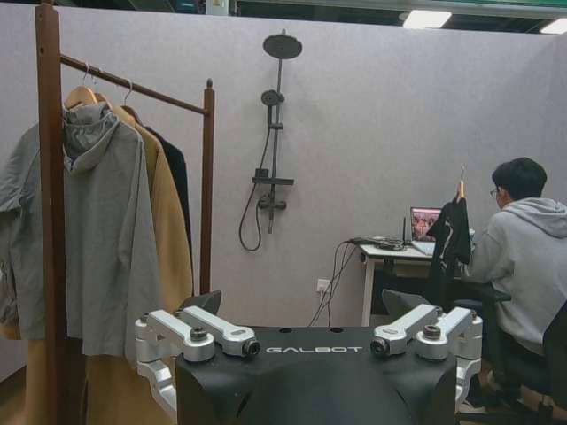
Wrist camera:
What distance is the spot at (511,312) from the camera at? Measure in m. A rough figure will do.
The spot at (511,312) sits about 1.4 m away.

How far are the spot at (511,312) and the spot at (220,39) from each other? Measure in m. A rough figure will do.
Close to 2.3 m.

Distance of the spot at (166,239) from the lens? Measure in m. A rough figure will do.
1.0 m from the camera.

